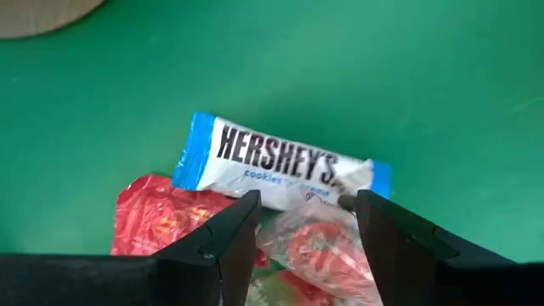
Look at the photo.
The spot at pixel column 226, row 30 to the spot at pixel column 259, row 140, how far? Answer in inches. Roughly 2 in.
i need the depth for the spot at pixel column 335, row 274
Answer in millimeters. I'd say 115 mm.
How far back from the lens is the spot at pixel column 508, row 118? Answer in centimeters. I'd say 13 cm.
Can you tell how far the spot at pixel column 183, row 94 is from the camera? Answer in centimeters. 12 cm from the camera.
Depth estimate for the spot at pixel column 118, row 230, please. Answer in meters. About 0.12 m.
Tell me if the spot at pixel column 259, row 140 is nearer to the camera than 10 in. Yes
